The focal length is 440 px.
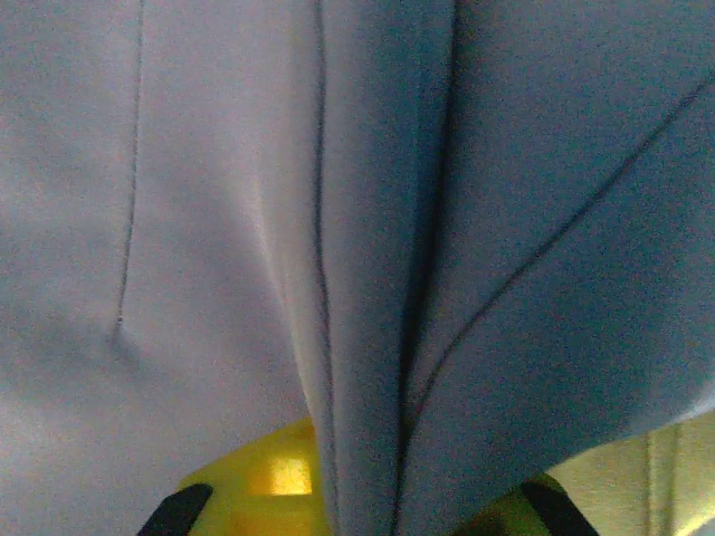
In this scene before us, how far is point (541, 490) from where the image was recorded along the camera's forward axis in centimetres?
6.1

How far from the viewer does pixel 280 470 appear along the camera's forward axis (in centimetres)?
7.2

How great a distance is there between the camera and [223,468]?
67 millimetres

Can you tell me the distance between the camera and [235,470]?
2.64 inches

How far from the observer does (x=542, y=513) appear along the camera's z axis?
5.6cm

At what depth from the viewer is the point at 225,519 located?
5.6 cm

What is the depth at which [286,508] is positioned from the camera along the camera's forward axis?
0.06m

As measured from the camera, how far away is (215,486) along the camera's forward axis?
6.3 centimetres
